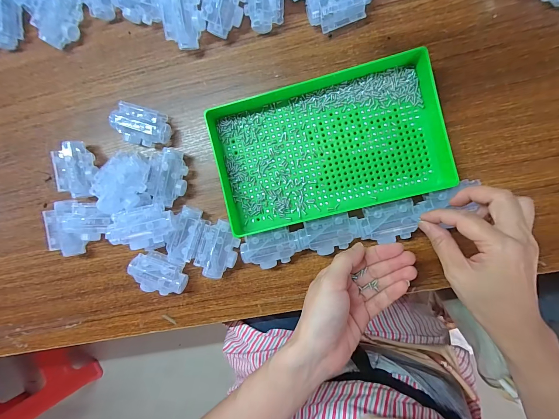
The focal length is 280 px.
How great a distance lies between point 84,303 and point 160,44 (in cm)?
35.1

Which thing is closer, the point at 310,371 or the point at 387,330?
the point at 310,371

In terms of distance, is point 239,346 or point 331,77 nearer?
point 331,77

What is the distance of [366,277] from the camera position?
0.298 metres

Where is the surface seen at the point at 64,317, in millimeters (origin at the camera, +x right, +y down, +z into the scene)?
(-289, 145, 378)

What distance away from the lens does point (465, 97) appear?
321mm

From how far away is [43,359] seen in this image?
36.96 inches

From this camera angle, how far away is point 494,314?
0.790ft

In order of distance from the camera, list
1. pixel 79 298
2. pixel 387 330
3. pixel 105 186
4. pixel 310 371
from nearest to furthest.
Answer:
pixel 310 371, pixel 105 186, pixel 79 298, pixel 387 330

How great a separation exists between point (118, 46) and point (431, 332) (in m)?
0.608

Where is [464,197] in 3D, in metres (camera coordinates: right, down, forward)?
(0.178, -0.012, 0.272)

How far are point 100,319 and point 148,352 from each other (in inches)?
35.87

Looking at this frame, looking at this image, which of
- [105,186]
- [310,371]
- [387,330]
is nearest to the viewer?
[310,371]

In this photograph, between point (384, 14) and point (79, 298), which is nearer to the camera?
point (384, 14)

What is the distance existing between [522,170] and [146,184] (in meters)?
0.429

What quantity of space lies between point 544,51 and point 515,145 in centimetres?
10.5

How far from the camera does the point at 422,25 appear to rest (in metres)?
0.324

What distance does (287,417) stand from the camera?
0.251 metres

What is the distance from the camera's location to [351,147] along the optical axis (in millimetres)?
325

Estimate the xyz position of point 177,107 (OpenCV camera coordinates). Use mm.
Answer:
(-129, -129, 356)

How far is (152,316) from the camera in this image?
0.366 metres

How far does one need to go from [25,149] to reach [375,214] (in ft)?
1.520

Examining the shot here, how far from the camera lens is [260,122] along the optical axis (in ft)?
1.098
